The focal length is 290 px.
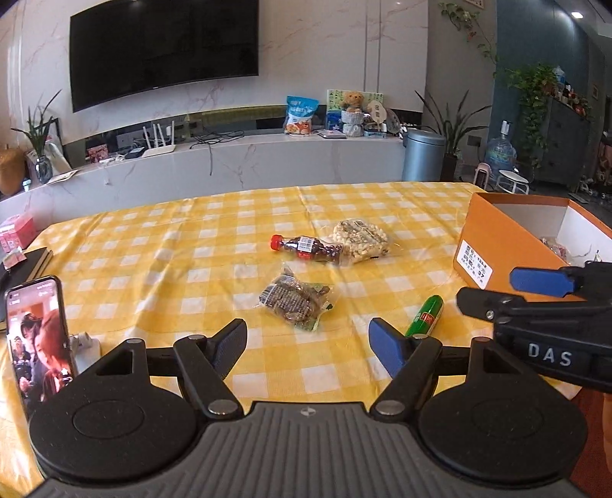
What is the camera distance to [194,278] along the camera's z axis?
34.5 centimetres

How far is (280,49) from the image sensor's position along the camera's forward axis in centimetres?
136.0

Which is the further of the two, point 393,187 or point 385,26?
point 385,26

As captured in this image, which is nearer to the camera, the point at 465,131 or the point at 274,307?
the point at 274,307

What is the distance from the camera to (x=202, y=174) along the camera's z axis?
1449 mm

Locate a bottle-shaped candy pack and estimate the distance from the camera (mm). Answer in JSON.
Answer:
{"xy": [306, 247], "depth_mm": 364}

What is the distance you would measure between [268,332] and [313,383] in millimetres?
73

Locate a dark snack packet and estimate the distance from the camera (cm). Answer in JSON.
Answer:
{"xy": [297, 301], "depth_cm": 28.6}

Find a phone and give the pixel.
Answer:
[38,341]

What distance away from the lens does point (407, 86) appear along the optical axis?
1627 millimetres

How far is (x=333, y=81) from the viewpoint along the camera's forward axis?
1540 mm

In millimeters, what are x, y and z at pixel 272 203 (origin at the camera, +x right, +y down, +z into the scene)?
(-64, -96, 526)

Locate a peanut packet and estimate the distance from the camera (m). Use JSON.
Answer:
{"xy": [361, 239], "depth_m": 0.382}

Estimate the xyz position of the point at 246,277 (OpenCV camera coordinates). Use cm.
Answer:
(-7.5, 2.7, 35.0)

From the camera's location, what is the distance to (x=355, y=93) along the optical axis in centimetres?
156.2

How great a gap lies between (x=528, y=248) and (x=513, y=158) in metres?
2.272

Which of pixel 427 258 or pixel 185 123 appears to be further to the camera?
pixel 185 123

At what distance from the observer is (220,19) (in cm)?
110.4

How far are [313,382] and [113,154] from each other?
189.3 cm

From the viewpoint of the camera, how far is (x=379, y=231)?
0.407 metres

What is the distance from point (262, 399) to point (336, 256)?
0.673 feet
